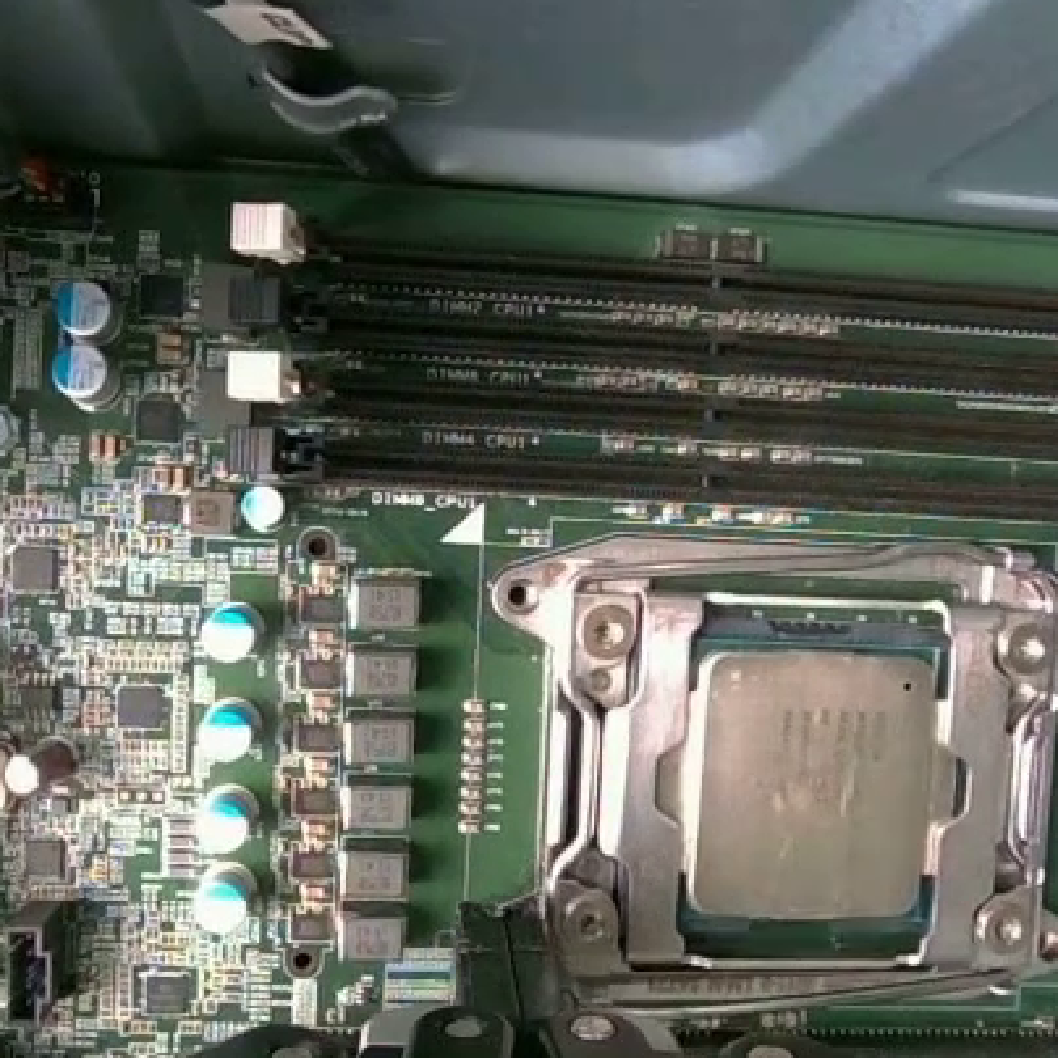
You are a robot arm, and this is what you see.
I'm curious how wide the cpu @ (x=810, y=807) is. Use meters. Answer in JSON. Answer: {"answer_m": 0.041}
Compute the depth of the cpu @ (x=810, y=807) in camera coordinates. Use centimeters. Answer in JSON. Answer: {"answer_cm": 16.6}
